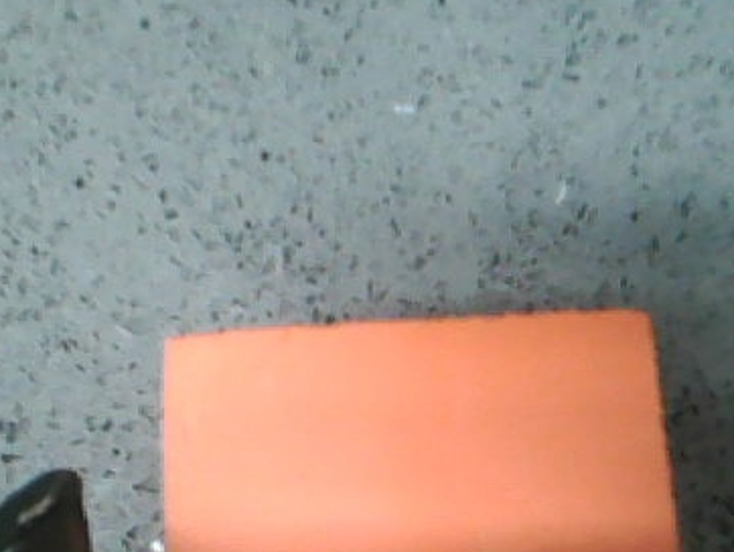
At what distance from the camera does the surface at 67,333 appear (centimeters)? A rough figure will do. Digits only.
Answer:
19
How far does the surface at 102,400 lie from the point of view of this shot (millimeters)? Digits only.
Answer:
182
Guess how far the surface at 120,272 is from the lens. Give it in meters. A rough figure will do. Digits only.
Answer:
0.19
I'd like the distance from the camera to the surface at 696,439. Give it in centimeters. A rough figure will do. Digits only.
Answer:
18
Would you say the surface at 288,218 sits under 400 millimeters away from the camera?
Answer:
yes
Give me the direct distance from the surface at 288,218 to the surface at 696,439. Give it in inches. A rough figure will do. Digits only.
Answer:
3
